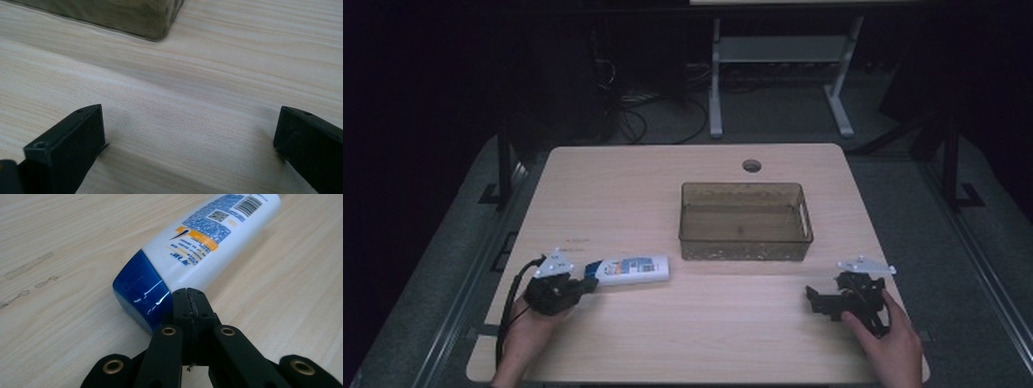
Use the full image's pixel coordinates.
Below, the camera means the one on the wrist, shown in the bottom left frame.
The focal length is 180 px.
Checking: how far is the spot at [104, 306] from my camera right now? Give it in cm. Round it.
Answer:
About 13 centimetres
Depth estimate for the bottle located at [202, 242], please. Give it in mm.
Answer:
About 120 millimetres
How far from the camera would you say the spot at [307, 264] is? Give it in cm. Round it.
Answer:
About 17 centimetres
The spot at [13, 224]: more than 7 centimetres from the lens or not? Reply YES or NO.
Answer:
YES
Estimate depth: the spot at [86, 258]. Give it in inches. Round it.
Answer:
About 6 inches
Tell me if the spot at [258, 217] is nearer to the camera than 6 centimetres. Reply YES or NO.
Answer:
NO
